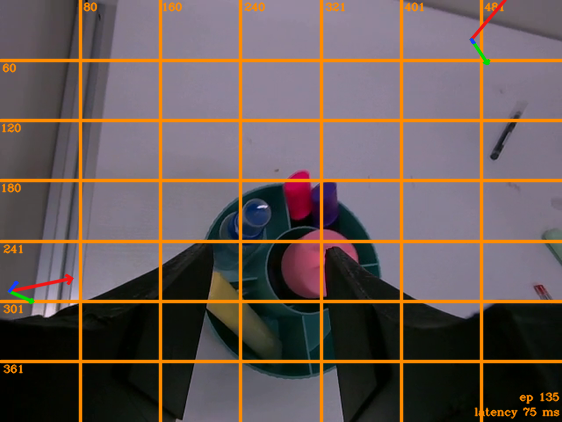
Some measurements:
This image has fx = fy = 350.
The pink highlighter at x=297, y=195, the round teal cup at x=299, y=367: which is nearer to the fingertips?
Of the two candidates, the pink highlighter at x=297, y=195 and the round teal cup at x=299, y=367, the one nearest the TCP is the pink highlighter.
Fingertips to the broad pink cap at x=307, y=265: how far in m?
The distance separating the broad pink cap at x=307, y=265 from the fingertips is 0.059 m.
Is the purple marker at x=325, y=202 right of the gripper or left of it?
With the gripper as reference, the purple marker at x=325, y=202 sits to the right.
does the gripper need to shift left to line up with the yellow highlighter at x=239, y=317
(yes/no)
yes
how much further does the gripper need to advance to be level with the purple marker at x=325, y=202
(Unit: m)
Only counting the approach direction, the purple marker at x=325, y=202 is forward of the fingertip plane by 0.095 m.
